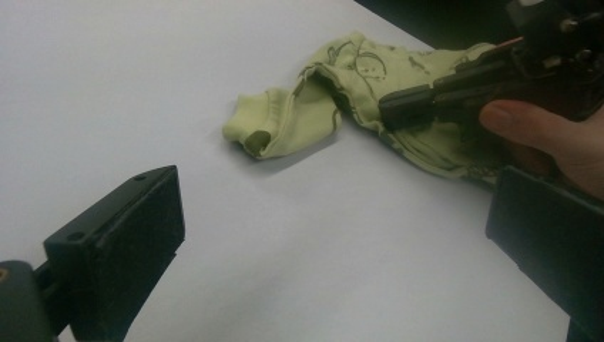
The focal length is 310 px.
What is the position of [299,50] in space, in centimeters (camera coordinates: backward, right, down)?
(-33.9, -0.2, -13.2)

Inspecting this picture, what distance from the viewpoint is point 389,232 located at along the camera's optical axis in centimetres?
19.9

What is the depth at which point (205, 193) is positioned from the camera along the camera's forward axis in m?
0.18

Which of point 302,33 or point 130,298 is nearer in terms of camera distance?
point 130,298

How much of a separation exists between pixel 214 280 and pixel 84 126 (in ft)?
0.43

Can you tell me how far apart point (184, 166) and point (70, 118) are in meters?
0.08

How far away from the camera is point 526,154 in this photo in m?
0.22

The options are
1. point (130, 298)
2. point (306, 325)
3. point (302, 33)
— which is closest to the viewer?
point (130, 298)

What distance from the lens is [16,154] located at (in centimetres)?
16.7

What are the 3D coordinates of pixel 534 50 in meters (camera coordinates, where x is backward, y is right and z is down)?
(-0.180, 0.137, -0.071)

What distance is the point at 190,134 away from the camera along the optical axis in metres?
0.21

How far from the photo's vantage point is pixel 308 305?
0.497 ft

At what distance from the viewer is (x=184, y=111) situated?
0.23m

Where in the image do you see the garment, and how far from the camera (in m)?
(342,79), 0.249 m

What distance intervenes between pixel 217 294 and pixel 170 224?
7.8 centimetres

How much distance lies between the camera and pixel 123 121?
0.20m

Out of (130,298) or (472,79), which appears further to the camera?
(472,79)
